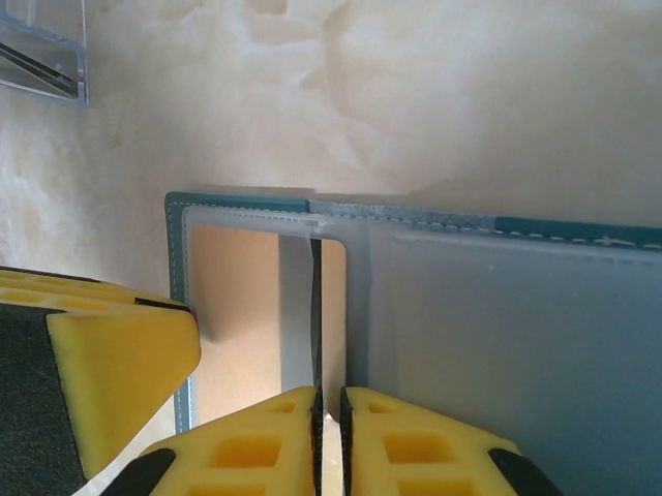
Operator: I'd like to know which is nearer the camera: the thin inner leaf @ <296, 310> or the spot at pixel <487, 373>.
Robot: Comparing how far the thin inner leaf @ <296, 310> and the spot at pixel <487, 373> are from the camera, the nearer is the spot at pixel <487, 373>.
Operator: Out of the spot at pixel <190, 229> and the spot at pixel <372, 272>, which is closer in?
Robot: Of the spot at pixel <372, 272> and the spot at pixel <190, 229>, the one nearer the lens is the spot at pixel <372, 272>.
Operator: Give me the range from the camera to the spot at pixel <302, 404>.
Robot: The spot at pixel <302, 404> sits 80mm from the camera.
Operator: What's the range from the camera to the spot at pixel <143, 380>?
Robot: The spot at pixel <143, 380> sits 96mm from the camera.
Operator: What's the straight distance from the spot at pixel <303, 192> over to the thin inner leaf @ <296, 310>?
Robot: The spot at pixel <303, 192> and the thin inner leaf @ <296, 310> are 28mm apart.
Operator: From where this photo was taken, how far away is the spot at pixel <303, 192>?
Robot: Relative to the camera, the spot at pixel <303, 192> sits at a depth of 99mm.
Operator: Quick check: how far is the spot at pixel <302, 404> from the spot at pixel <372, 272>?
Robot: The segment joining the spot at pixel <302, 404> and the spot at pixel <372, 272> has a length of 29mm.
